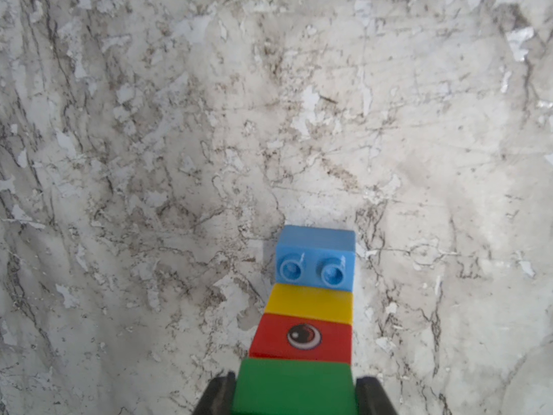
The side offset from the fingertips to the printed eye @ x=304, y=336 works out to 0.5 cm right.
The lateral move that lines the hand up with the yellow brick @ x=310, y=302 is 0.8 cm right.
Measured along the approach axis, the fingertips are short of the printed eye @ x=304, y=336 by 1.2 cm.
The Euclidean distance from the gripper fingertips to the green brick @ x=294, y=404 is 2.6 cm.
